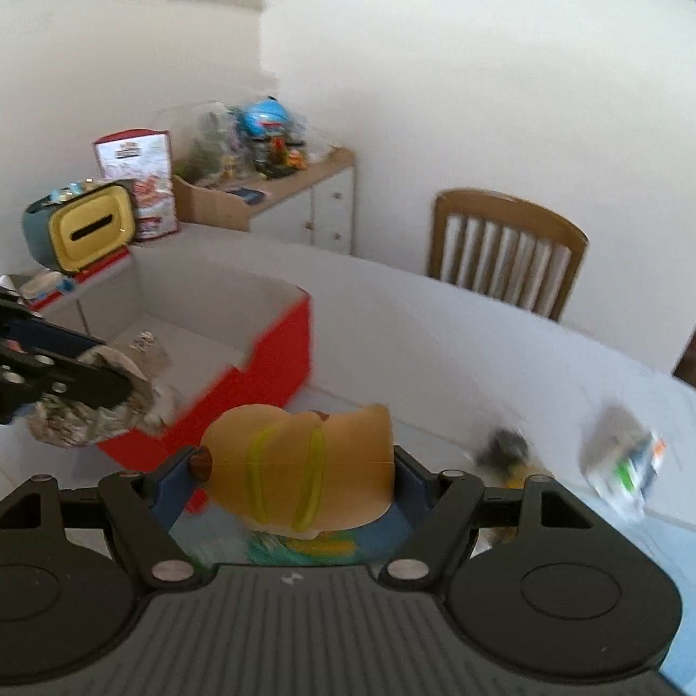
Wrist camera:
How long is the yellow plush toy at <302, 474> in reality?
5.8 cm
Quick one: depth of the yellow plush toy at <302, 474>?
10.6 cm
